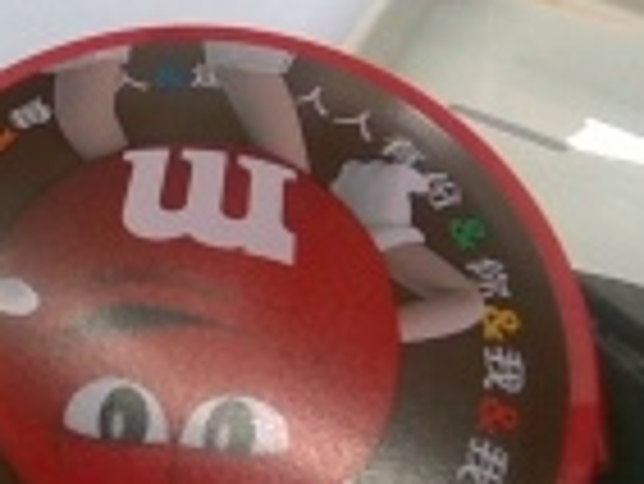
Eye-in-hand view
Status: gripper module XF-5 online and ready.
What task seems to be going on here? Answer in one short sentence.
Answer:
The camera is viewing a round, candy-themed item up close, perhaps to pick it up.
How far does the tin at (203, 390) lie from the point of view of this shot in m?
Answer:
About 0.080 metres
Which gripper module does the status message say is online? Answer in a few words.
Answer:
Module XF-5
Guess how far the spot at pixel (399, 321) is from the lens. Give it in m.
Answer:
About 0.087 metres
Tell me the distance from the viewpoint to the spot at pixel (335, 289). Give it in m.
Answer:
About 0.087 metres
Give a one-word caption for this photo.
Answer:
Candy
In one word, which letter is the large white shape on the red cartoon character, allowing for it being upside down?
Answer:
M
